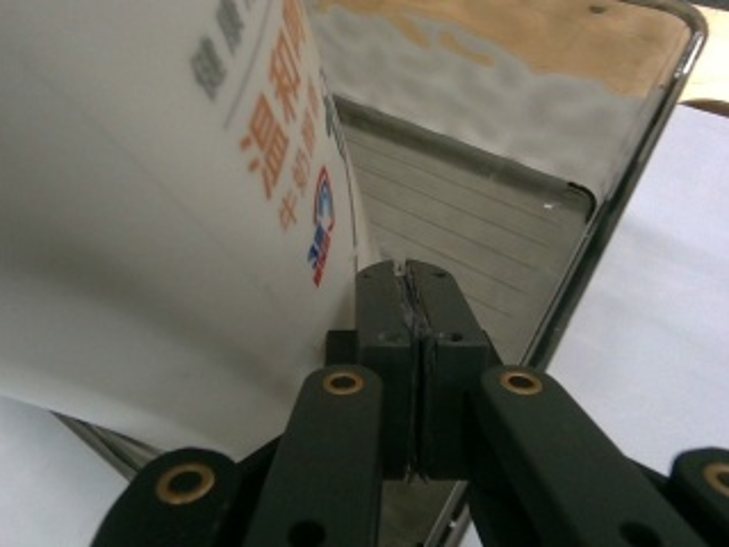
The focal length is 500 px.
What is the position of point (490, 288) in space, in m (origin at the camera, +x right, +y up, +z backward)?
(0.044, -0.005, -0.173)

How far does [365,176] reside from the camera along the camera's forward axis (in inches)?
7.90

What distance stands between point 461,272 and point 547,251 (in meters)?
0.031

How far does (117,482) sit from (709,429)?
184 millimetres

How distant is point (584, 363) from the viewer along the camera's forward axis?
0.158m

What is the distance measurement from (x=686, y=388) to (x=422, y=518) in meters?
0.089

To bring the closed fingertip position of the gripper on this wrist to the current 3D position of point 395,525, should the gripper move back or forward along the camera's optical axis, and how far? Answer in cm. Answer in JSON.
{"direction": "forward", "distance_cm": 3.1}

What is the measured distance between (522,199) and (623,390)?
0.075m

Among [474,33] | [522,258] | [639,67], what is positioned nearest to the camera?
[639,67]

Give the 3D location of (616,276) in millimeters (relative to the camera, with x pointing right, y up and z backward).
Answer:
(86, -1, -169)

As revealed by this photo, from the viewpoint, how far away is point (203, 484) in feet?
0.182

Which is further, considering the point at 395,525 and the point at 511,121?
the point at 511,121

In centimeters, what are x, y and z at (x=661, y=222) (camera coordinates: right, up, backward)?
(10.5, 1.8, -17.6)

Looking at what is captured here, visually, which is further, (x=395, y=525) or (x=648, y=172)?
(x=648, y=172)

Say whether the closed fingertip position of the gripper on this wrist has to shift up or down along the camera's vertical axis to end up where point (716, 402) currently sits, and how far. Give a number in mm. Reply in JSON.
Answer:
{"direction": "down", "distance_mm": 32}

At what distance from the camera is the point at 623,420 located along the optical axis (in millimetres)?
149

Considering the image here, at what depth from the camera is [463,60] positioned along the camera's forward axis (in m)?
0.168

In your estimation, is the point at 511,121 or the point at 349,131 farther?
the point at 349,131

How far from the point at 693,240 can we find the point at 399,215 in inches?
4.03

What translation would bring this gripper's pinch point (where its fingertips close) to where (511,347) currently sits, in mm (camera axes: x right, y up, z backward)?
(41, -18, -50)

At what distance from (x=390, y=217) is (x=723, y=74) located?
0.171 m

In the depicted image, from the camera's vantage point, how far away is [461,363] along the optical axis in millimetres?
78

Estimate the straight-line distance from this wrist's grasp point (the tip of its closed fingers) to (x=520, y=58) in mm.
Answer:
94

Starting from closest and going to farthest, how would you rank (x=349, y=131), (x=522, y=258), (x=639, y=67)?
(x=639, y=67), (x=522, y=258), (x=349, y=131)

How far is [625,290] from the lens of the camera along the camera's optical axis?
167 mm

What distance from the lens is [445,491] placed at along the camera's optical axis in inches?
5.59

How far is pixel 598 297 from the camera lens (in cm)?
16.7
